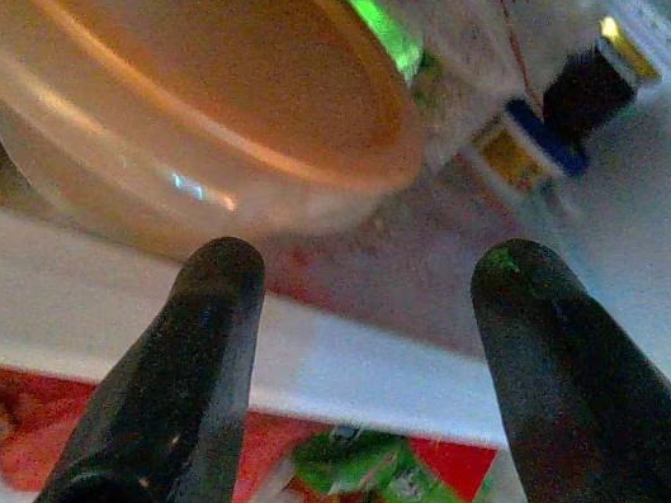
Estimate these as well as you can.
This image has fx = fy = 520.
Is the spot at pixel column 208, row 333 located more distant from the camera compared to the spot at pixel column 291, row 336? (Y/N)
N
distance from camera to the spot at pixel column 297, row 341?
14.2 centimeters
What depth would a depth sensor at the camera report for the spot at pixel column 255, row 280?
9.8 centimeters
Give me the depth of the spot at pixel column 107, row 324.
10.7 centimeters
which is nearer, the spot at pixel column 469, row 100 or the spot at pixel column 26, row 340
The spot at pixel column 26, row 340
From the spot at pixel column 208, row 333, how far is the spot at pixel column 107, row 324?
4.8 centimeters
